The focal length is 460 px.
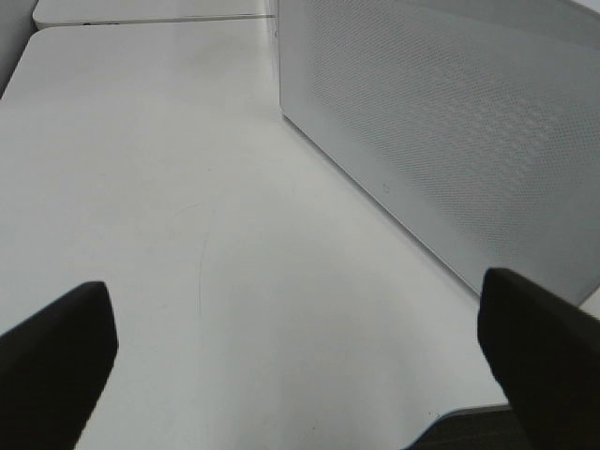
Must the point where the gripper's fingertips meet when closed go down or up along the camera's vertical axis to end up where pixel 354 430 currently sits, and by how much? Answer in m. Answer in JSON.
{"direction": "down", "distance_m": 0.129}

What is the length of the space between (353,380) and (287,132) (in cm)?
28.6

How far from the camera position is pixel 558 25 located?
0.237 meters

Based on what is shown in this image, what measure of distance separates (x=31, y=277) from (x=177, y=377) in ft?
0.549

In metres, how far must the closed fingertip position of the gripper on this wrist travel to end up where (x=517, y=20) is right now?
0.222

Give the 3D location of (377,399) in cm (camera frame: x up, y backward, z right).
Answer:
(-14.5, -34.5, 5.8)

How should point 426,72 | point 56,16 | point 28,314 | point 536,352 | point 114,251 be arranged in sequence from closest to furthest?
point 536,352
point 426,72
point 28,314
point 114,251
point 56,16

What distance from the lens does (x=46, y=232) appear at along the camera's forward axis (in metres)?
0.442

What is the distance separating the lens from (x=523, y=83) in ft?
0.879

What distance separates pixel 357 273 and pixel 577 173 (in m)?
0.198

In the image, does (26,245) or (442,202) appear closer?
(442,202)

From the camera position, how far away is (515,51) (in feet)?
0.865

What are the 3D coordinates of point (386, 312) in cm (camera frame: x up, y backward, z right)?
(-9.1, -38.9, 7.4)

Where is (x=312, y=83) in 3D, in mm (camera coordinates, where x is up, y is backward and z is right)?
(120, -461, 14)

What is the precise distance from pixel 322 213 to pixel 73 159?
27.7cm

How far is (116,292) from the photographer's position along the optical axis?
1.316 feet

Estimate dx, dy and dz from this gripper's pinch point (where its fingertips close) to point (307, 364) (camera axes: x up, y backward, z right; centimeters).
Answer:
(-9.3, -24.1, 0.8)

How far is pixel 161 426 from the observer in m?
0.333

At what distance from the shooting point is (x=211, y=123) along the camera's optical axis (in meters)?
0.543

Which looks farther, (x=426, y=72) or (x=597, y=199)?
(x=426, y=72)

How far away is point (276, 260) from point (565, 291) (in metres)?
0.227

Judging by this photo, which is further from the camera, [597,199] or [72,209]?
[72,209]

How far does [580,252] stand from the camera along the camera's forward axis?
0.938ft

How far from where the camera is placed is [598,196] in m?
0.260

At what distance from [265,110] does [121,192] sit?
0.633 feet

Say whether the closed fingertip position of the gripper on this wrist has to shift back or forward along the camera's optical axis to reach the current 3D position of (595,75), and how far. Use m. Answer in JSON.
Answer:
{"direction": "forward", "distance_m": 0.111}

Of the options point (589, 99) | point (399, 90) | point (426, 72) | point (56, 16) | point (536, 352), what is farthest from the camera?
point (56, 16)
